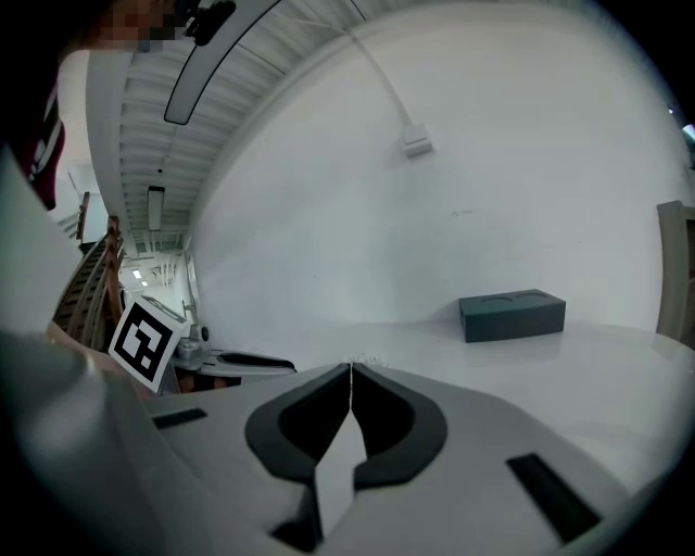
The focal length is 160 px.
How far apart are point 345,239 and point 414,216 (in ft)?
0.838

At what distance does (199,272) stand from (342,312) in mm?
2365

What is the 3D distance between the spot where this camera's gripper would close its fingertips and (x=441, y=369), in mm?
260

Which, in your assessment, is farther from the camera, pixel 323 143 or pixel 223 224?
pixel 223 224

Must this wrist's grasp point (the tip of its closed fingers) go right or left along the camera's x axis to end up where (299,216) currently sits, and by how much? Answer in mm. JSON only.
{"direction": "left", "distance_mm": 226}

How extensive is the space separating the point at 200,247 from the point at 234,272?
1201 millimetres

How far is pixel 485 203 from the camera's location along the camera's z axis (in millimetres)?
361

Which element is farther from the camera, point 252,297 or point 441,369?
point 252,297

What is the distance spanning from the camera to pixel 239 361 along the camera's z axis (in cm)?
17.9

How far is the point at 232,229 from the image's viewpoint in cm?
107.5

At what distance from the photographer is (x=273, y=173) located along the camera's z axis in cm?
77.5

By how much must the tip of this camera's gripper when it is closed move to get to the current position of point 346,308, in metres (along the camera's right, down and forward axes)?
(-0.005, 0.060, 0.534)

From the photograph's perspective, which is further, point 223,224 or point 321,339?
point 223,224

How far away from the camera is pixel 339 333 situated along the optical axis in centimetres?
55.6

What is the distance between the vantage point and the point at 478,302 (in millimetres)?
357

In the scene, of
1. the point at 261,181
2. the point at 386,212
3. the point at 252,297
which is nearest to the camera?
the point at 386,212

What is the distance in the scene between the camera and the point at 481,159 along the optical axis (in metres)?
0.339

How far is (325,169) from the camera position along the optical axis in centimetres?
60.8

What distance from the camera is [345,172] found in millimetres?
563

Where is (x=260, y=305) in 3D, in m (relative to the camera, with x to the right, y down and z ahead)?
(-0.580, 0.163, 0.978)

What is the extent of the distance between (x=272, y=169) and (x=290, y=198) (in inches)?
11.02

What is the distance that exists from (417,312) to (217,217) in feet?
5.840

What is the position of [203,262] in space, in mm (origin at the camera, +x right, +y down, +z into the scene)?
(-1798, -223, 1622)

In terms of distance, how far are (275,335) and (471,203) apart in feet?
3.689

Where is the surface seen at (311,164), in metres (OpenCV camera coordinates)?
(-0.175, -0.521, 0.640)

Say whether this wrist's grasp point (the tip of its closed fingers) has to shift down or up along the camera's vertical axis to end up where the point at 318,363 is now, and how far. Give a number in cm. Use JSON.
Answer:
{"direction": "down", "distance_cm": 15.4}

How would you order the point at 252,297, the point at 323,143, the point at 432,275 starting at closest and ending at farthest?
the point at 432,275 → the point at 323,143 → the point at 252,297
